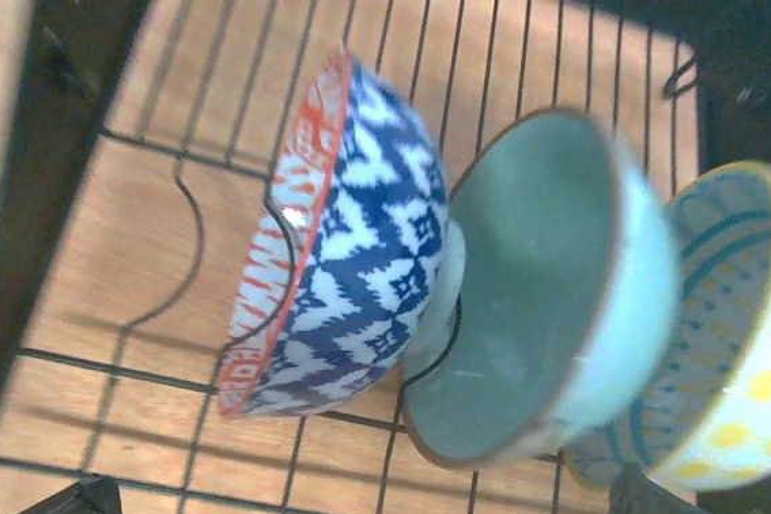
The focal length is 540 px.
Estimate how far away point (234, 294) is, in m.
0.226
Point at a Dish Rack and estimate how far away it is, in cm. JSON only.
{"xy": [720, 95], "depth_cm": 27.1}
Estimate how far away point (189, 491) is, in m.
0.203
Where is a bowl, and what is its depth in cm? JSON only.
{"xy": [356, 193], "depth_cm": 11.7}
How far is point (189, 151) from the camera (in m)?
0.239
